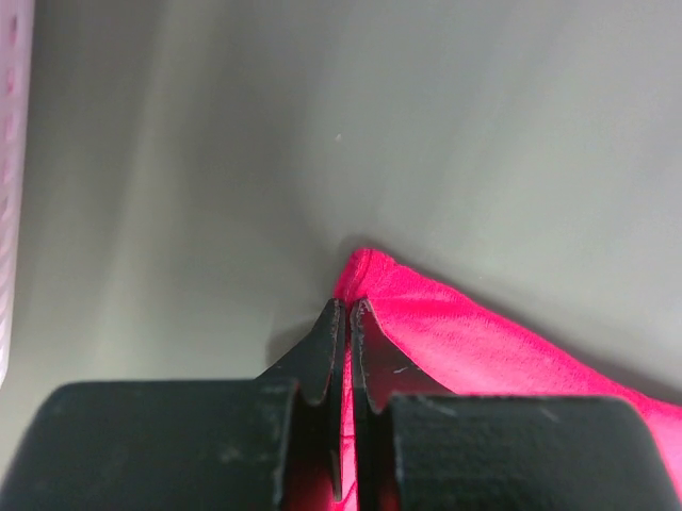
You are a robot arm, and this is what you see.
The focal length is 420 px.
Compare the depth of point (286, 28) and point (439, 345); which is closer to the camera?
Point (286, 28).
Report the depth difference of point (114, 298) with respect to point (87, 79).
Around 30mm.
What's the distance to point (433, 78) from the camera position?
Around 121mm.
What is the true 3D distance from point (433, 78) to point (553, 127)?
Around 42mm.
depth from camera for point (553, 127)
Around 130mm.
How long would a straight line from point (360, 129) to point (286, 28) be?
Around 34mm.
